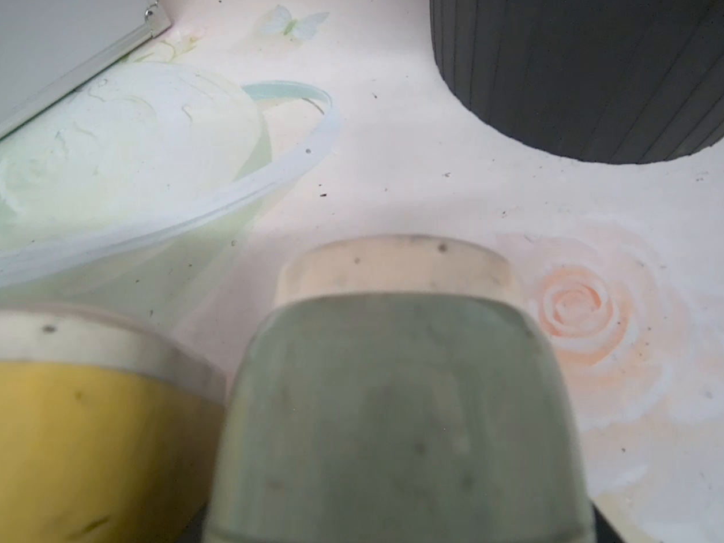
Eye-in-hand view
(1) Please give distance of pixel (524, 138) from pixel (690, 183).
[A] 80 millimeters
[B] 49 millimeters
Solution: A
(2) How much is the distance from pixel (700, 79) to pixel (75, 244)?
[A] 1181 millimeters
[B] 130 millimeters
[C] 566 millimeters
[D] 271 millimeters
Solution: D
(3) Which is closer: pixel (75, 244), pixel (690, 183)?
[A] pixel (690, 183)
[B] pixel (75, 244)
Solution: A
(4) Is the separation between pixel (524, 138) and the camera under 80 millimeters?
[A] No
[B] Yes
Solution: A
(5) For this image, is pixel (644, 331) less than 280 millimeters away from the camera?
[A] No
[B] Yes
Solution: B
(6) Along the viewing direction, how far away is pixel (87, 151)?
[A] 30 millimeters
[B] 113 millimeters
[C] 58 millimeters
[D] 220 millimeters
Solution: D
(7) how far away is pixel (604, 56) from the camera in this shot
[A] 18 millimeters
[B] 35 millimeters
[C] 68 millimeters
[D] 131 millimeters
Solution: D
